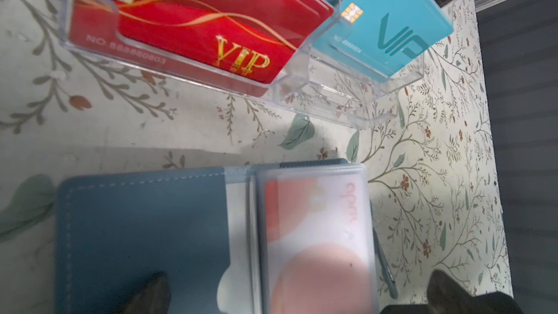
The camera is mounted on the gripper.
### The arm must reach the red credit card at (x=207, y=3), starting from the blue credit card at (x=393, y=22); which direction across the image is that, left or right?
Left.

### If the arm swaps the places of the red credit card at (x=207, y=3) and the blue credit card at (x=393, y=22), which way does the blue credit card at (x=393, y=22) travel in the image, left or right?
Left.

### Which of the red credit card at (x=207, y=3) or the blue credit card at (x=393, y=22) could the wrist camera touch with a longer straight move?
The blue credit card.

### If a photographer sorted just the red credit card at (x=207, y=3) and the blue credit card at (x=393, y=22) into near and far layers, would the blue credit card at (x=393, y=22) go in the background or the foreground?
The background.

